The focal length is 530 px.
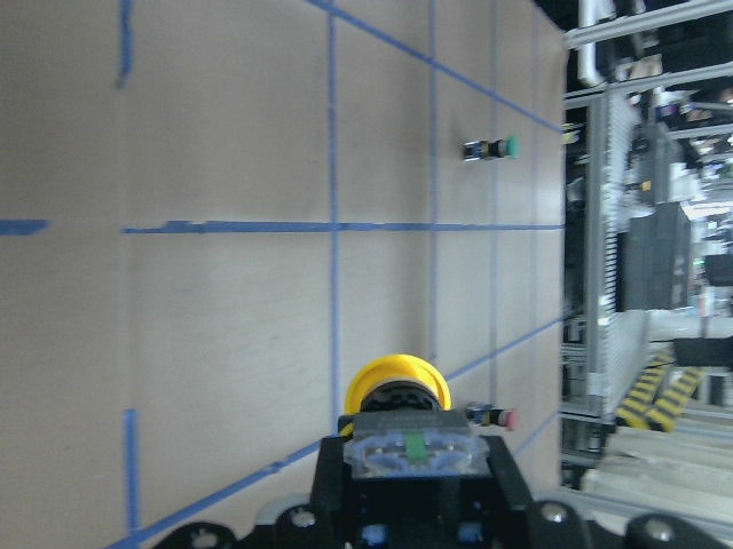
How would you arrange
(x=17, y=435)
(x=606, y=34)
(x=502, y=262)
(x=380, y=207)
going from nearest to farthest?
1. (x=17, y=435)
2. (x=380, y=207)
3. (x=502, y=262)
4. (x=606, y=34)

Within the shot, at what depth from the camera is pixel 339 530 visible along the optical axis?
122 millimetres

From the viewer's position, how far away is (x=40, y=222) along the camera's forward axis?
348mm

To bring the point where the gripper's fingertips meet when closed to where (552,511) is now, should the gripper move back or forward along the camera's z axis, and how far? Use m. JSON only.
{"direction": "back", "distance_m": 0.050}

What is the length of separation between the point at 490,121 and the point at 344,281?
517 mm

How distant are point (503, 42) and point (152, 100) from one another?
2.631 feet

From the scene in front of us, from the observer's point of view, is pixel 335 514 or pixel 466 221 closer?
pixel 335 514

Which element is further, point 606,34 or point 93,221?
point 606,34

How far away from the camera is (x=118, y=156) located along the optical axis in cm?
39.2

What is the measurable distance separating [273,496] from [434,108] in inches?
22.60

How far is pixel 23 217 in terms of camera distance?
1.116 feet

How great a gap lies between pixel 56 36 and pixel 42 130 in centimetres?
6.6

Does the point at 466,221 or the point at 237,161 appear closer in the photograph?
the point at 237,161

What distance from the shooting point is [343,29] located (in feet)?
1.990

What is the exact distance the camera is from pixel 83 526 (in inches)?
14.72

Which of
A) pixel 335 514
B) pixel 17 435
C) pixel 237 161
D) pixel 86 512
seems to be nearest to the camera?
pixel 335 514

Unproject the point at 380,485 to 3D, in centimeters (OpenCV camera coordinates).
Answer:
(0.3, 5.0, 12.6)

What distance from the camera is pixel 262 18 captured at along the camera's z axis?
508 millimetres

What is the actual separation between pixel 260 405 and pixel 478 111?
647 mm

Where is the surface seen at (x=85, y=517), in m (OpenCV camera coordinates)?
(-0.202, 0.171, 0.375)

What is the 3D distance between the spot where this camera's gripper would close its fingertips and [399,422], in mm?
22

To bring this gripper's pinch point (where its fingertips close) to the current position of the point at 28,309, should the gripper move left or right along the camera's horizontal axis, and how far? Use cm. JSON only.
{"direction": "left", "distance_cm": 23.4}

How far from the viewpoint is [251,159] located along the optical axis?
500mm

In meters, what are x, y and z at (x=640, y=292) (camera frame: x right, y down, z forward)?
(1.042, 0.060, 2.041)

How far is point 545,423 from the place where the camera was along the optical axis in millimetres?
1297

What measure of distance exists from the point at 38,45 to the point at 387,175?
0.423 meters

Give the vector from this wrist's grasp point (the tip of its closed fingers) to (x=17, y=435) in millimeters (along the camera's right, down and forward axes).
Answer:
(-237, 44, 178)
